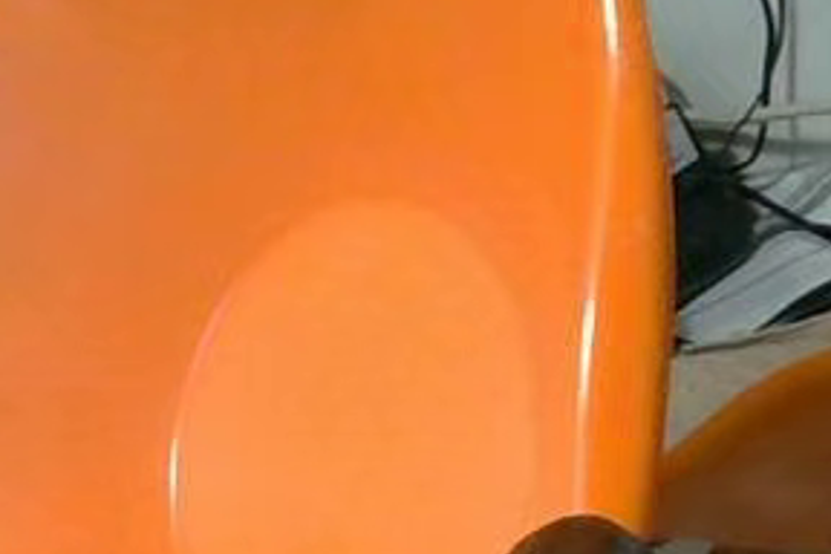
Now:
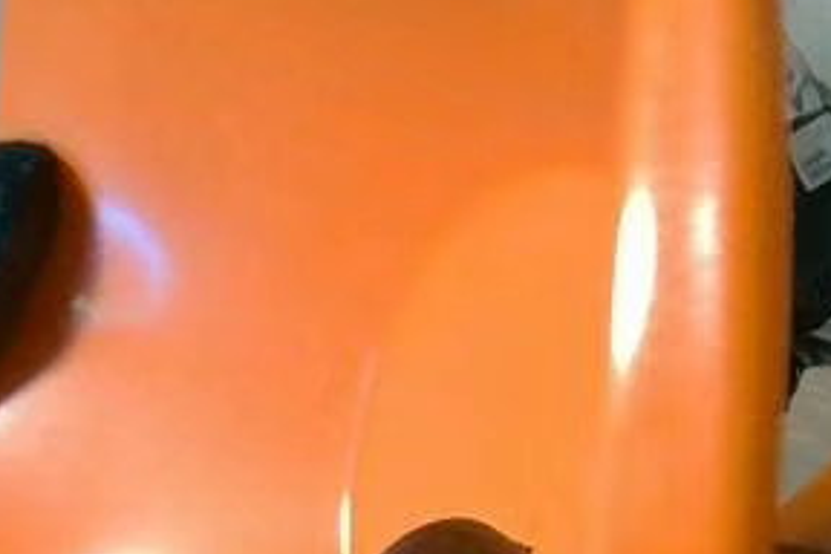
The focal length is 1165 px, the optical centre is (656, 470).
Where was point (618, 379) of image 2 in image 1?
moved
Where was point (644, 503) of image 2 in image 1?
moved
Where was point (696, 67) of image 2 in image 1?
moved
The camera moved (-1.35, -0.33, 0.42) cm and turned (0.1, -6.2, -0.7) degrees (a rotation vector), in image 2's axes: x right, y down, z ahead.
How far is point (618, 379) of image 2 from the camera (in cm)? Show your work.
Same point in image 1: it moved, so can't triangulate
Estimated depth ≈ 6.6 cm
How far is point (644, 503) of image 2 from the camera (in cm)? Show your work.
Same point in image 1: it moved, so can't triangulate
Estimated depth ≈ 6.4 cm
